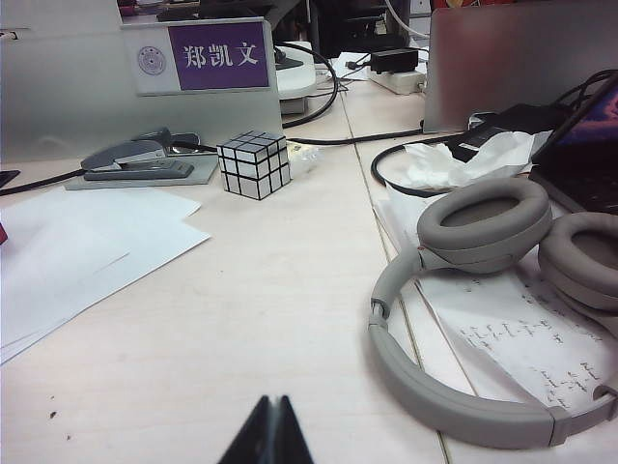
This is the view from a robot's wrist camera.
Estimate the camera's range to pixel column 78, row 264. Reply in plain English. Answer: The distance from the camera to pixel column 78, row 264 is 40.5 centimeters.
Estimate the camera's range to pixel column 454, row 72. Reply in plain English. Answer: The distance from the camera to pixel column 454, row 72 is 59.2 centimeters.
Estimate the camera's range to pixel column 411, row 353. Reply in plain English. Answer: The distance from the camera to pixel column 411, row 353 is 28.8 centimeters.
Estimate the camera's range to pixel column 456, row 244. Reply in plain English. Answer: The distance from the camera to pixel column 456, row 244 is 32.2 centimeters.
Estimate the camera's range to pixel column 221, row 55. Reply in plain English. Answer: The distance from the camera to pixel column 221, row 55 is 56.9 centimeters.
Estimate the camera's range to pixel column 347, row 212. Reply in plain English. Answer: The distance from the camera to pixel column 347, row 212 is 45.6 centimeters.
